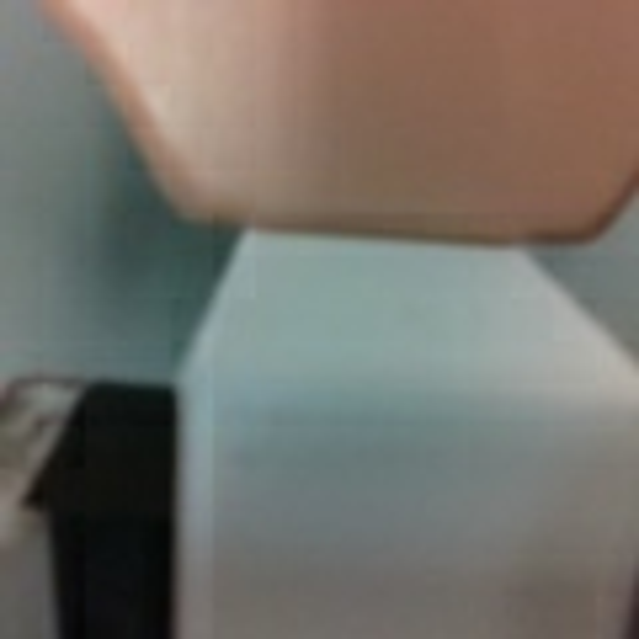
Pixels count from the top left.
From where the picture was taken, pixel (55,146) is about 19.4 cm away.
Along the camera's viewing axis, pixel (66,141) is 19.3 cm out.
Straight-line distance, pixel (109,258) to pixel (66,141): 3.0 cm.
The distance from the camera to pixel (125,316) is 21.1 cm.
The camera sees pixel (130,295) at a depth of 20.9 cm.
Taking depth into account, pixel (125,316) and pixel (55,146) are 4.5 cm apart.
Pixel (55,167) is at a depth of 19.5 cm.
